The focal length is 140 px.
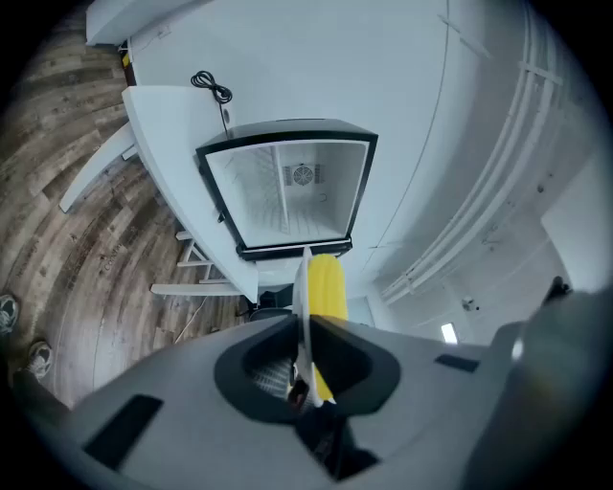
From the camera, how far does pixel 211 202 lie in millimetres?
381

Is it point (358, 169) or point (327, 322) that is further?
point (358, 169)

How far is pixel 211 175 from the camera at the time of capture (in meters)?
0.317

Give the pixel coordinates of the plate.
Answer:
[302,279]

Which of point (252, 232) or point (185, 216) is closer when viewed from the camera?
point (185, 216)

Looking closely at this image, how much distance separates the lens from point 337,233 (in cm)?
60.0

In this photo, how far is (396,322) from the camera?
250.3 centimetres

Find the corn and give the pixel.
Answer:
(328, 281)

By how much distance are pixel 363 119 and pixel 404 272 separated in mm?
2331

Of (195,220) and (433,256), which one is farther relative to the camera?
(433,256)

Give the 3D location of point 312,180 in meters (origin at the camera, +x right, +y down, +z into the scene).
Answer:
(0.029, -0.281, 0.587)

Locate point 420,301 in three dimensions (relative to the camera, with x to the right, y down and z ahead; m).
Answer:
(2.284, 1.125, 2.310)

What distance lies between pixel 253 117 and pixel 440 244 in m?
2.276

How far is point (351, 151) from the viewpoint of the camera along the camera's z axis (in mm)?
385

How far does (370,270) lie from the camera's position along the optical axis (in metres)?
2.577

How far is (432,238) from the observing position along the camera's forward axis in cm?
190.6

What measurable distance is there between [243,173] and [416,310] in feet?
11.562

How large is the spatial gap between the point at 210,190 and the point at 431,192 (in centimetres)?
191.8

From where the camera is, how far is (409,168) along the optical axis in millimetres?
1015
